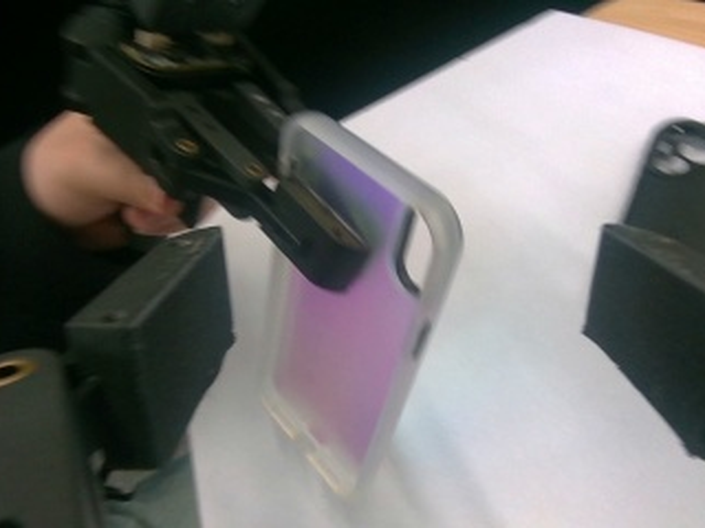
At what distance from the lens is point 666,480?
19.7 cm

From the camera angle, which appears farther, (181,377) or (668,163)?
(668,163)

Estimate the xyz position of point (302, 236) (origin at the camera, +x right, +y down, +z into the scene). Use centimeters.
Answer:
(-1.6, -0.9, 16.0)

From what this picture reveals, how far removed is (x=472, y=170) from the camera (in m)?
0.387

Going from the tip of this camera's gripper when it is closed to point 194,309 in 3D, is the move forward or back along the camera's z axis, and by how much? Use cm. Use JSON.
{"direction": "back", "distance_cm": 2.7}

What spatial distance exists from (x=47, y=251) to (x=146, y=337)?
0.694 feet

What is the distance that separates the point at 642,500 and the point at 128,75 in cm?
26.0

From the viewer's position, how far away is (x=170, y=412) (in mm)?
79

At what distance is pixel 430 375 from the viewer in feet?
0.900

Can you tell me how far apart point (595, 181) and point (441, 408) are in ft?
0.650

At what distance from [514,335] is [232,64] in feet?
0.661

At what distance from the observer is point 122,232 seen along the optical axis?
248mm

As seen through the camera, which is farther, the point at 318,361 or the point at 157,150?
the point at 318,361

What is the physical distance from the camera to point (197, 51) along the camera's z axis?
188mm

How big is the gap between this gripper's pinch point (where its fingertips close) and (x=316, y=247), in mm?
55

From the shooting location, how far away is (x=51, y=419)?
60 mm

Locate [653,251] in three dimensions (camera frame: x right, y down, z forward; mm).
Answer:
(52, -2, 80)

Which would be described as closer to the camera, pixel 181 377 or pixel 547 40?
pixel 181 377

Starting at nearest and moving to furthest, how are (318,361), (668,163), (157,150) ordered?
(157,150) → (318,361) → (668,163)

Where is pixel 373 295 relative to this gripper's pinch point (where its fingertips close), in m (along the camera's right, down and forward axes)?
(-0.007, 0.004, 0.050)

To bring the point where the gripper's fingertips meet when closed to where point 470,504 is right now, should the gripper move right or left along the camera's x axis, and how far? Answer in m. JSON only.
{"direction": "right", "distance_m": 0.041}

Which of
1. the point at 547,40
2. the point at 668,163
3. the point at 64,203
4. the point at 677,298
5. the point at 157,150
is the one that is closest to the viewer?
the point at 677,298

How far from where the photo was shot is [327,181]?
164 millimetres

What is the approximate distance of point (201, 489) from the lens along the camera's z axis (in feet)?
0.907

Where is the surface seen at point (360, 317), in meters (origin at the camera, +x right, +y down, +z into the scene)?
(0.003, 0.019, 0.171)

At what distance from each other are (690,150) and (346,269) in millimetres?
278

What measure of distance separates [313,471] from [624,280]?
218 mm
